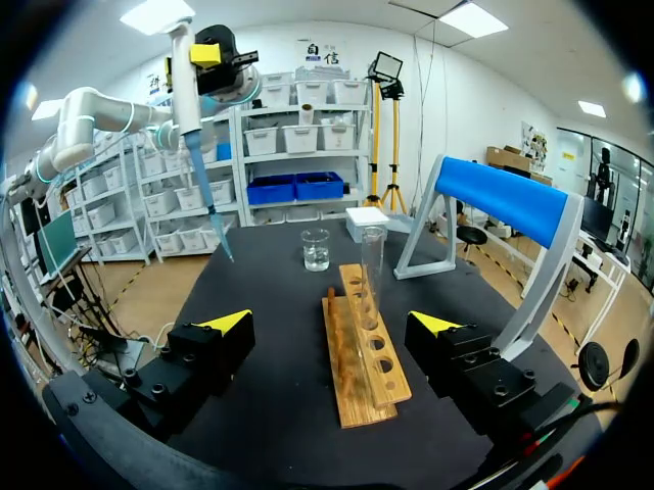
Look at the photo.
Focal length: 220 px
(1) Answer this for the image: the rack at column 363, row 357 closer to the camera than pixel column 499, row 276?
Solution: Yes
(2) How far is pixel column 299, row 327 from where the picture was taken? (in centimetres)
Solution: 34.3 centimetres
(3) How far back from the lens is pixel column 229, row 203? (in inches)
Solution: 73.1 inches
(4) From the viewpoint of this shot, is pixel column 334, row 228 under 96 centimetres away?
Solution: Yes
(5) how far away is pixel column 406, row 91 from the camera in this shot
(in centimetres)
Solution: 201.8 centimetres
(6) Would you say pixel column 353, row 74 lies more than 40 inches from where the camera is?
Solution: Yes
